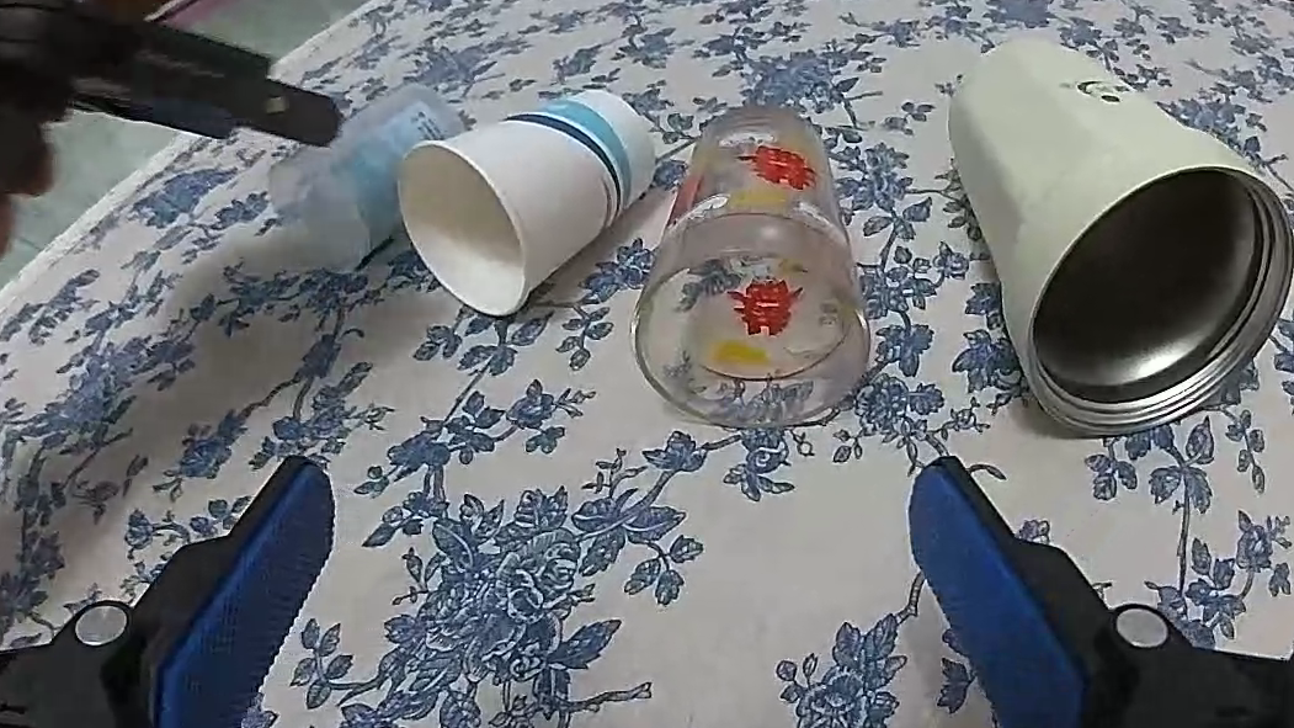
The true width of the white paper cup seen at (x=499, y=201) is 5.8 cm.
Out of the blue-flowered cloth seen at (x=622, y=723) and the white paper cup seen at (x=499, y=201), closest to the camera is the blue-flowered cloth.
The maximum extent of the white paper cup seen at (x=499, y=201) is roughly 10.1 cm.
